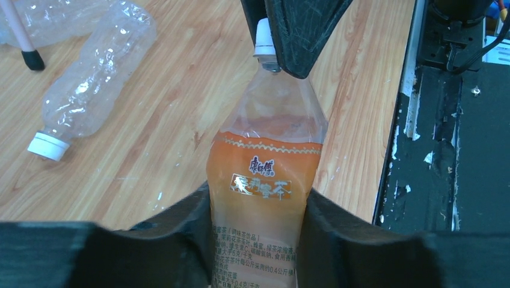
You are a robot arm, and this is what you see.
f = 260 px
- Sorting the image centre and the bottle @ (82, 94) by x descending, which comes first, the centre or the object?
= the centre
- With the camera's rightward direction counted as positive, is the sideways correction the gripper needs to line up with the white cap @ (47, 146) negative or positive?
= negative
- In the camera image, if the gripper moves a little to the left, is it moving away from or toward the bottle @ (82, 94)?
= toward
